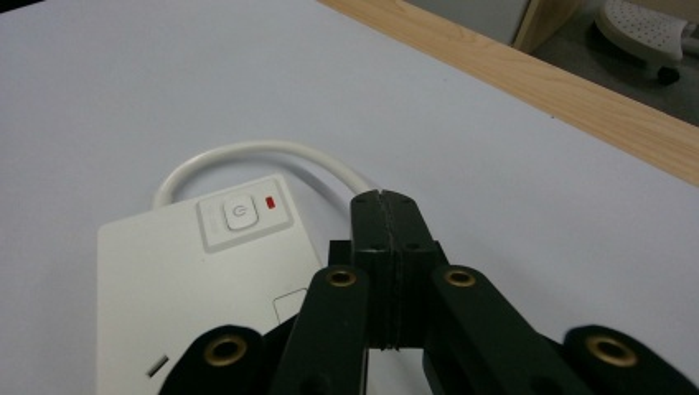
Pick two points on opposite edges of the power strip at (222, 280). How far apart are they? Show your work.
True size ≈ 8.4 cm
Endpoints: (97, 319), (315, 253)
Size in pixels = √((315 − 97)² + (319 − 253)²) = 228 px
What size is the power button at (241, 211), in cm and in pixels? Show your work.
True size ≈ 1.2 cm
Endpoints: (226, 215), (254, 208)
Size in pixels = √((254 − 226)² + (215 − 208)²) = 29 px
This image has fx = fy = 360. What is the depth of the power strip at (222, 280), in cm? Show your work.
Distance = focal length × true size / size in pixels = 360 × 8.4 / 228 = 13.3 cm
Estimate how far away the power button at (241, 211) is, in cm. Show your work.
Distance = focal length × true size / size in pixels = 360 × 1.2 / 29 = 14.9 cm
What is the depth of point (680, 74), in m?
1.320
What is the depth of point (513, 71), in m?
0.305
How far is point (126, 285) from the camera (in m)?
0.138
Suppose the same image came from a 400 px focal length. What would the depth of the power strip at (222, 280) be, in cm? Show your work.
Distance = focal length × true size / size in pixels = 400 × 8.4 / 228 = 14.7 cm
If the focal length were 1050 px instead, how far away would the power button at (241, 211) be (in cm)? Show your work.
Distance = focal length × true size / size in pixels = 1050 × 1.2 / 29 = 43.4 cm
